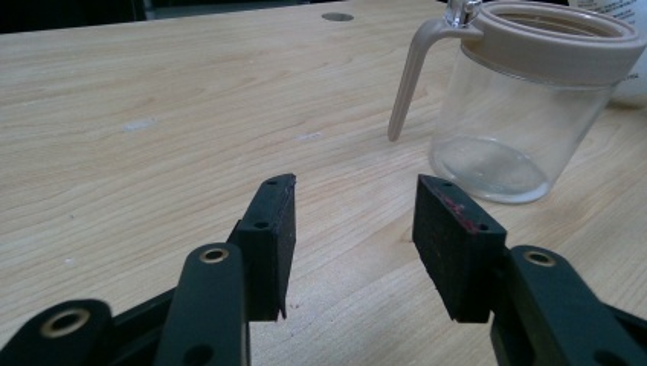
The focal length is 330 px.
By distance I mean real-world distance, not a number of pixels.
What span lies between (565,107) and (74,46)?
448 millimetres

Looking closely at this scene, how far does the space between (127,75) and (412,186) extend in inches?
10.96

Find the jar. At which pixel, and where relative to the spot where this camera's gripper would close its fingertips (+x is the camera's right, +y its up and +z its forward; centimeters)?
[521, 104], offset (8.7, 4.6, 4.8)

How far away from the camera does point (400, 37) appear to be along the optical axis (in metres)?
0.438

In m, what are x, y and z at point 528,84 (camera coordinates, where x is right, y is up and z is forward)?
(0.096, 0.046, 0.154)

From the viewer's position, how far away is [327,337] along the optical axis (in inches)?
5.18

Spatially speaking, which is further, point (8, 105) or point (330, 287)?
point (8, 105)

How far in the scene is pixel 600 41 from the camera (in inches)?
5.43

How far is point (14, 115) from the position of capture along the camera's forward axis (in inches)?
9.67

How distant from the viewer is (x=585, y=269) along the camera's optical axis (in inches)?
6.42

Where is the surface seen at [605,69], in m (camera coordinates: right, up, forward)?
(0.121, 0.049, 0.141)

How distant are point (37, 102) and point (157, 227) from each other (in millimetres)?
190

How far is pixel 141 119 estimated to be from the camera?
9.83 inches

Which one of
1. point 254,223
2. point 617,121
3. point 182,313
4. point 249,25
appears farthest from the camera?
point 249,25

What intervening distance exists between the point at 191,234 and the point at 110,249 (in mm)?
37

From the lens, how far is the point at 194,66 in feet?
1.086

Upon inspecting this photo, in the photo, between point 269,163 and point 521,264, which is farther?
point 269,163

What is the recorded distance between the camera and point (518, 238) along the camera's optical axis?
0.579 feet
